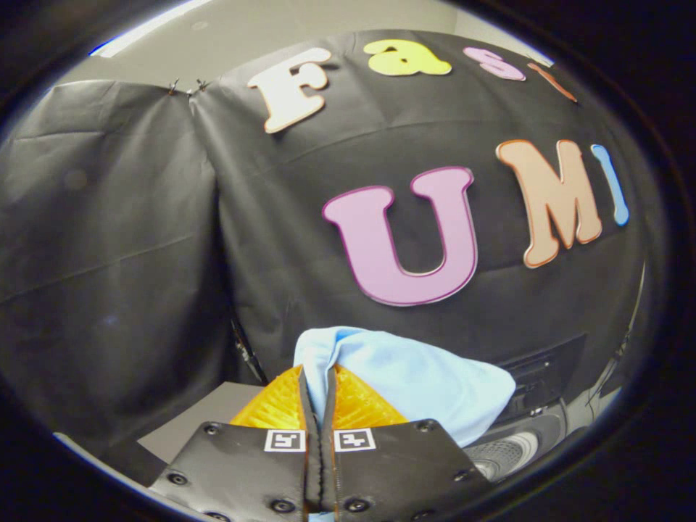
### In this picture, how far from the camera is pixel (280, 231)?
Looks like 54.5 cm.

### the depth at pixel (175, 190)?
45.7 cm from the camera.

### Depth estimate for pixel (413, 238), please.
Roughly 47.2 cm from the viewpoint.

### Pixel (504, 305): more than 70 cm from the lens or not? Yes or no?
no

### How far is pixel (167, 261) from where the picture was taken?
Depth: 40.7 cm.

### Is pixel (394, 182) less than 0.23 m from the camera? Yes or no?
no

